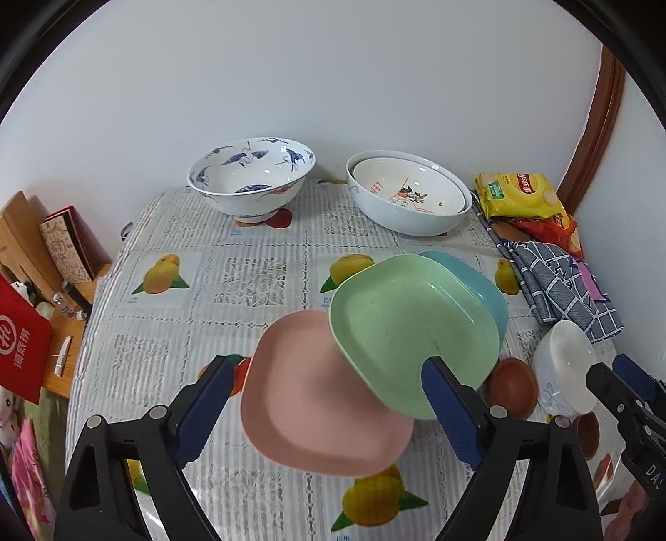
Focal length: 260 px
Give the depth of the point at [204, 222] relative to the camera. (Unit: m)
I'd say 0.343 m.
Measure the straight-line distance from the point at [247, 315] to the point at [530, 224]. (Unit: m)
I'd say 0.516 m.
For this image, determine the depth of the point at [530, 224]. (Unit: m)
It's 0.374 m away.
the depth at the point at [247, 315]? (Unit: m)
That's 0.258 m.
